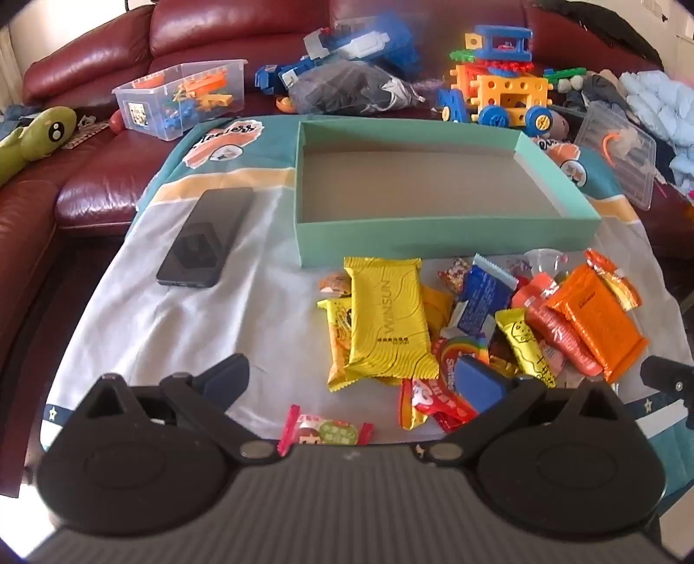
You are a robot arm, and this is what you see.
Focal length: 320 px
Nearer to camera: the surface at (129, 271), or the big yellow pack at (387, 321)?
The big yellow pack at (387, 321) sits closer.
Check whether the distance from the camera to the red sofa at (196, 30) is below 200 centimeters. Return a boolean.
True
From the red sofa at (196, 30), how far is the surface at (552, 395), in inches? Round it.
That's roughly 53 inches.
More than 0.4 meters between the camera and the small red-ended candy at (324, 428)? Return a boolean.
False
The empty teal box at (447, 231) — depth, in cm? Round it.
About 31 centimeters from the camera.
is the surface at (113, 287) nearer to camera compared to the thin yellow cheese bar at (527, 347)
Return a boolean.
False
